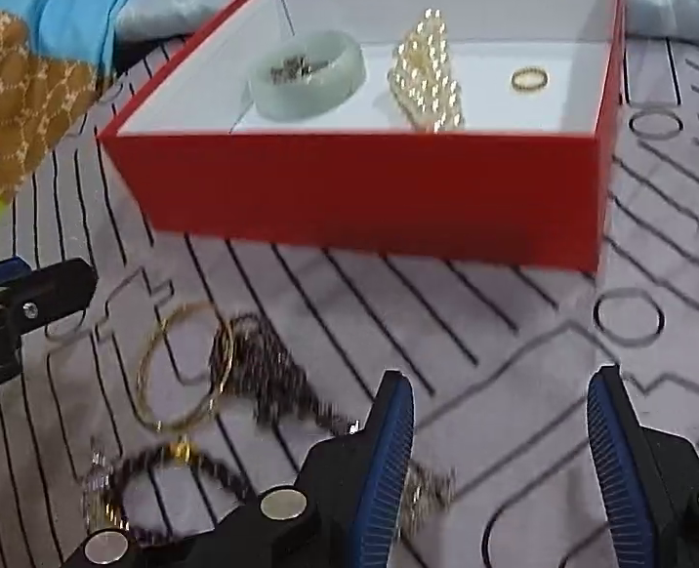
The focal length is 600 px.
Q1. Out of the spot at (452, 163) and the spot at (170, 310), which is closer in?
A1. the spot at (452, 163)

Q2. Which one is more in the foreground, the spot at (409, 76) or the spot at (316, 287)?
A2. the spot at (316, 287)

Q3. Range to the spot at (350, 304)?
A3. 24.3 centimetres

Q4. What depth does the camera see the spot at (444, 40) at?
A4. 30.9 centimetres

